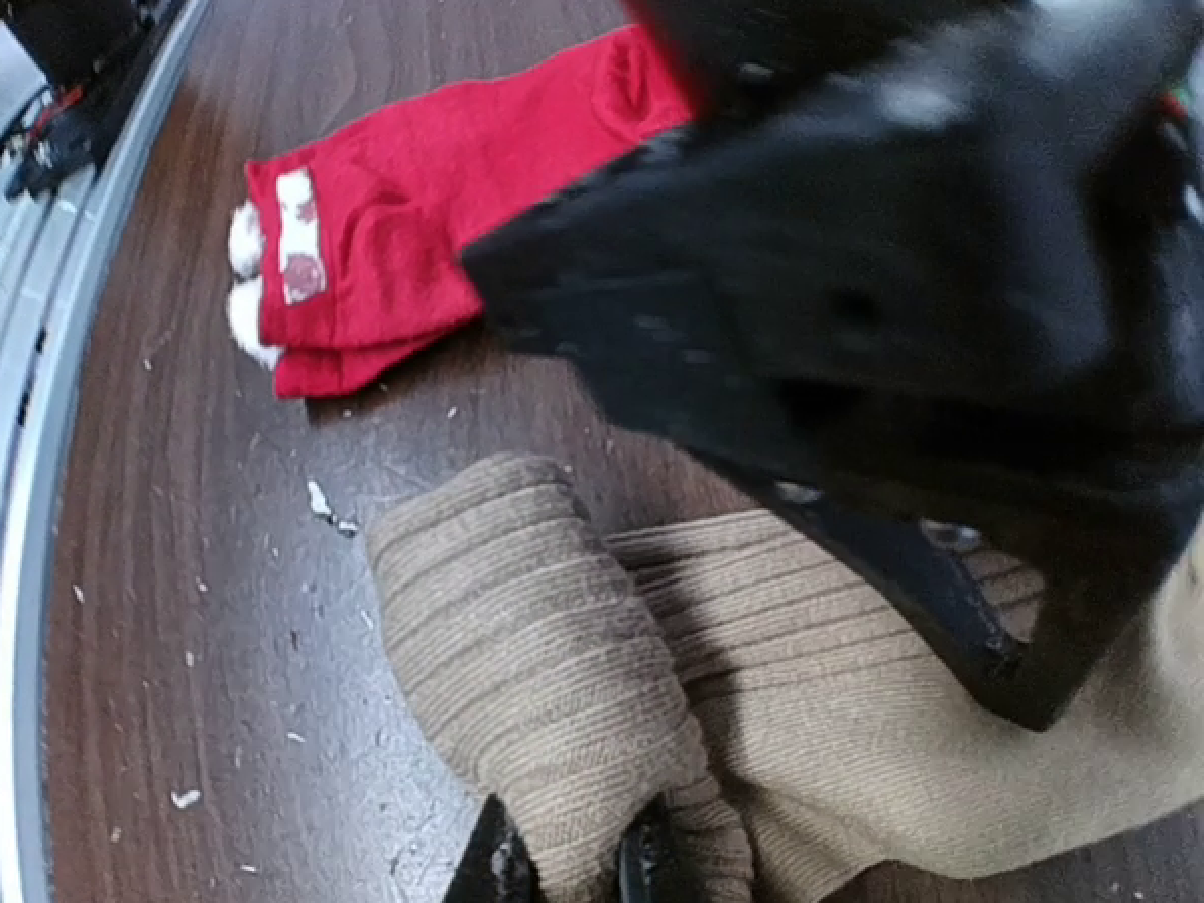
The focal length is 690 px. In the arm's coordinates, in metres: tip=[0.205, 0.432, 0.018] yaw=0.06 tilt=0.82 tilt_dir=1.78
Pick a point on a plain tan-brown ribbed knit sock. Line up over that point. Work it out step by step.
Plain tan-brown ribbed knit sock: pixel (848, 750)
Where the gripper would land: (578, 823)
Error right in the image ≈ 0.043 m
Error up in the image ≈ 0.008 m
Image right, in the arm's axes = (cos(yaw), sin(yaw)) = (cos(0.06), sin(0.06)) = (0.998, 0.060)
Image up, in the arm's axes = (-sin(yaw), cos(yaw)) = (-0.060, 0.998)
Move = error right × image right + error up × image up = 0.043 × (0.998, 0.060) + 0.008 × (-0.060, 0.998) = (0.042, 0.011) m
Target = tip + move = (0.205, 0.432) + (0.042, 0.011) = (0.247, 0.443) m
Length of the move = √(0.042² + 0.011²) = 0.043 m
Lined up before the move (within 0.02 m)? 0.043 ≥ 0.02, so no
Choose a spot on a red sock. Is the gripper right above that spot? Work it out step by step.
Red sock: pixel (412, 182)
Where the gripper would land: (578, 823)
Error right in the image ≈ -0.040 m
Error up in the image ≈ 0.140 m
Image right, in the arm's axes = (cos(yaw), sin(yaw)) = (cos(0.06), sin(0.06)) = (0.998, 0.060)
Image up, in the arm's axes = (-sin(yaw), cos(yaw)) = (-0.060, 0.998)
Move = error right × image right + error up × image up = -0.040 × (0.998, 0.060) + 0.140 × (-0.060, 0.998) = (-0.048, 0.137) m
Target = tip + move = (0.205, 0.432) + (-0.048, 0.137) = (0.157, 0.569) m
Length of the move = √((-0.048)² + 0.137²) = 0.145 m
Lined up (within 0.02 m)? 0.145 ≥ 0.02, so no
